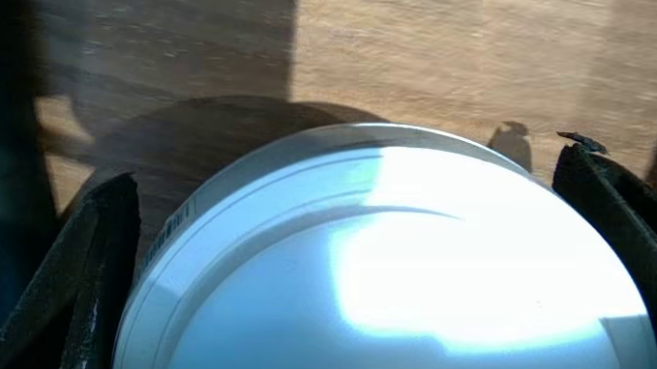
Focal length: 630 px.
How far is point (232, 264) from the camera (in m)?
0.069
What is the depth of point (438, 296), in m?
0.067
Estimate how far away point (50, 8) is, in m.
0.129
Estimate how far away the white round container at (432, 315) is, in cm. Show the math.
Physical size ≈ 6.0 cm
Edges: (124, 315), (645, 315)
Size in pixels = 645 - 124 = 521 px
Distance from the camera = focal length · physical size / size in pixels = 630 · 6.0 / 521 = 7.3 cm
